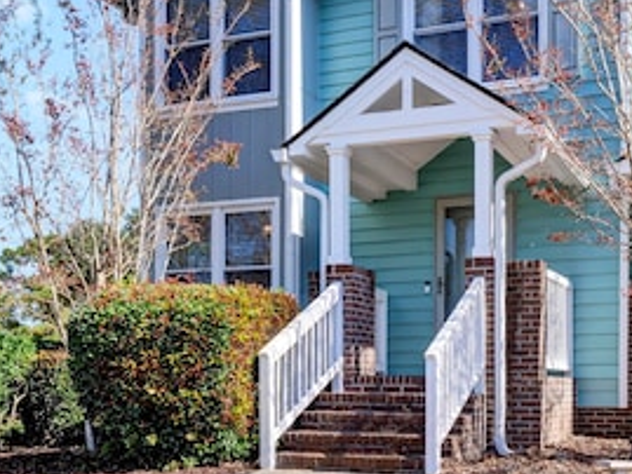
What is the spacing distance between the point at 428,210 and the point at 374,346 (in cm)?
213

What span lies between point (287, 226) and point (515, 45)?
3726 millimetres

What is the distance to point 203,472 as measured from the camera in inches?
337

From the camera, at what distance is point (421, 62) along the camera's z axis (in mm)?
9842

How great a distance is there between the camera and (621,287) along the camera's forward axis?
10930 millimetres

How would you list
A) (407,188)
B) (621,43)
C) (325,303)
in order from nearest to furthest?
(621,43), (325,303), (407,188)

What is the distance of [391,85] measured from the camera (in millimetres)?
9999

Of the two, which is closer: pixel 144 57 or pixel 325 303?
pixel 325 303

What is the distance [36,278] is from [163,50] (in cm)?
345

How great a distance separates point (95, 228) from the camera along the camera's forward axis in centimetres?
1161

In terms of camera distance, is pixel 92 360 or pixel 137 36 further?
pixel 137 36

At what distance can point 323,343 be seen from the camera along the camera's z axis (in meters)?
9.85

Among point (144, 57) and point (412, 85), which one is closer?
point (412, 85)

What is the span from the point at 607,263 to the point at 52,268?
6654 millimetres

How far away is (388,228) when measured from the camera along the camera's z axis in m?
12.3

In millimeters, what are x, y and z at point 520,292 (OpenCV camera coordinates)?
(2154, 582, 9647)

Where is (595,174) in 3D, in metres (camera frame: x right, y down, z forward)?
(2.67, -0.60, 8.72)

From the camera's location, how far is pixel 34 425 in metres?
12.1

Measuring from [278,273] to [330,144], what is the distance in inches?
102

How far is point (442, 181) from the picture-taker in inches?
471

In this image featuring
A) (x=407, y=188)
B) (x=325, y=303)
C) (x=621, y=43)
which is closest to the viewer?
(x=621, y=43)

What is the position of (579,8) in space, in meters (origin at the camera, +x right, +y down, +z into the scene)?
(2.38, -2.07, 8.32)

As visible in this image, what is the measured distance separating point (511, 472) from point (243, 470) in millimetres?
2478
